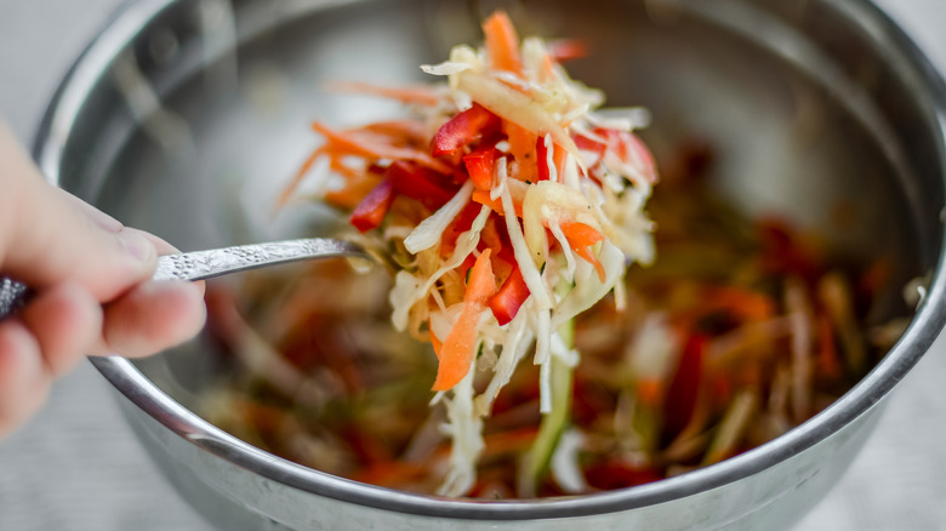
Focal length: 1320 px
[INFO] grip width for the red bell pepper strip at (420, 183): 0.3 inches
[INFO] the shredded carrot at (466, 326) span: 1.5 inches
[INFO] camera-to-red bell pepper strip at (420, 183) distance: 14.1 inches
